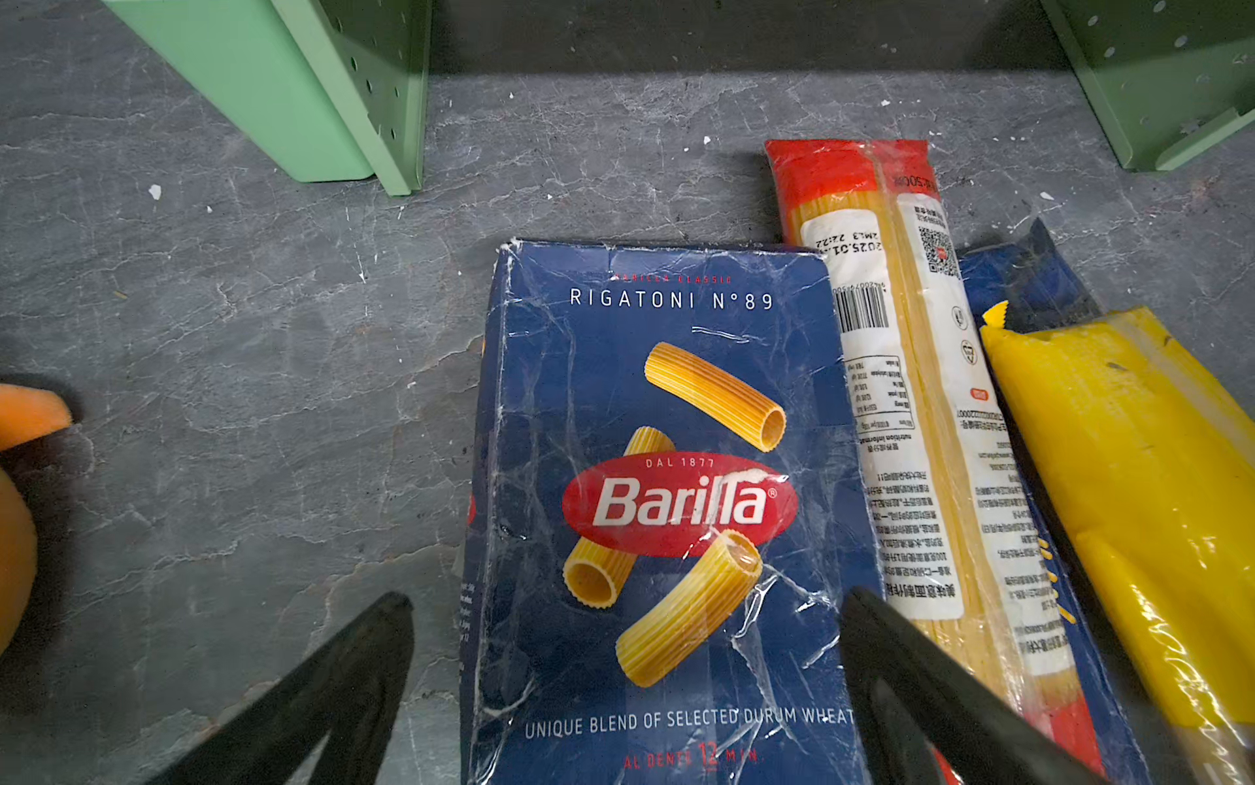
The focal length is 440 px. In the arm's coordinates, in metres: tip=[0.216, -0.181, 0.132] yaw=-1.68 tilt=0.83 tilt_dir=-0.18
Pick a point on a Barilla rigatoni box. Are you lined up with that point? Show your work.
Barilla rigatoni box: pixel (652, 476)
Where the gripper would land if it went straight down: (608, 597)
Offset right in the image ≈ 0.016 m
Offset up in the image ≈ 0.039 m
Image right, in the arm's axes = (cos(yaw), sin(yaw)) = (cos(-1.68), sin(-1.68)) = (-0.109, -0.994)
Image up, in the arm's axes = (-sin(yaw), cos(yaw)) = (0.994, -0.109)
Move = offset right * image right + offset up * image up = 0.016 * (-0.109, -0.994) + 0.039 * (0.994, -0.109) = (0.037, -0.020) m
New position = tip + move = (0.216, -0.181) + (0.037, -0.020) = (0.253, -0.201) m
Length of the move = sqrt(0.037^2 + (-0.020)^2) = 0.042 m
Lined up (within 0.02 m)? 0.042 >= 0.02, so no
